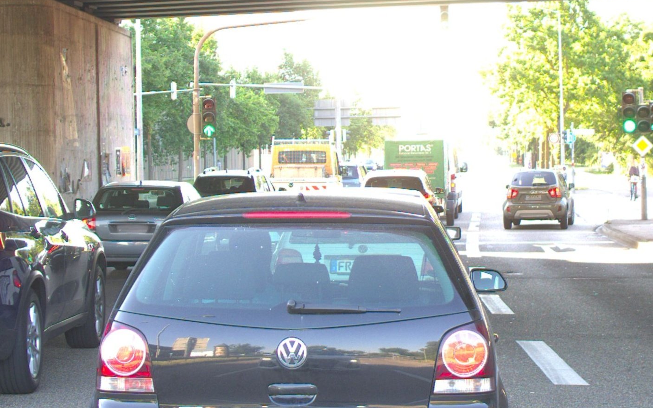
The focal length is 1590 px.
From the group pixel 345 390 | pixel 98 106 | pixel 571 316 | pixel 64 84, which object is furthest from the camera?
pixel 98 106

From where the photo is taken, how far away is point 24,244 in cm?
1072

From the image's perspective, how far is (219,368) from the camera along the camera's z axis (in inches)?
222

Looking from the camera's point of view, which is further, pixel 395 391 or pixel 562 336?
pixel 562 336

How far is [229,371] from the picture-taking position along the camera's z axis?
5569 mm

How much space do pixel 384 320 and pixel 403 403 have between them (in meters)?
0.29

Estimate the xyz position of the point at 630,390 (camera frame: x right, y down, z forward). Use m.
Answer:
(2.20, 1.34, 11.53)

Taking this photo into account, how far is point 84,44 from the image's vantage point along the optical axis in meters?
31.5

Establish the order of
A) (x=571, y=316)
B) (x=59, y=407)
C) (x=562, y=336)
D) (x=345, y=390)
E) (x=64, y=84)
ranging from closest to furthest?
1. (x=345, y=390)
2. (x=59, y=407)
3. (x=562, y=336)
4. (x=571, y=316)
5. (x=64, y=84)

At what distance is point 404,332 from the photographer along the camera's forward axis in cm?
559

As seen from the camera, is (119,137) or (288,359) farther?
(119,137)

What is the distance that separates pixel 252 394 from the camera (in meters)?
5.55

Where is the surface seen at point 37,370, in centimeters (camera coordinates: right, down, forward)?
(-197, 112, 1083)

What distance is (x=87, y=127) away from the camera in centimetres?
3171

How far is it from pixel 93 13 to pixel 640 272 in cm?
1320

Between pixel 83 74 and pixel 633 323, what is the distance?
1717 cm

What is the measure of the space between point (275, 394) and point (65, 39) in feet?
82.9

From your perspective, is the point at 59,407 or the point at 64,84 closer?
the point at 59,407

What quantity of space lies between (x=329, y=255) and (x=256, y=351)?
46 centimetres

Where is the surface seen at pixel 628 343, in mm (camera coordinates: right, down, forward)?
(2804, 1286, 14764)

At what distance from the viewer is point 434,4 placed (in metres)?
35.6

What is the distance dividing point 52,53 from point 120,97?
16.9ft

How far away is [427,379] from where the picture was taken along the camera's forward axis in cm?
558
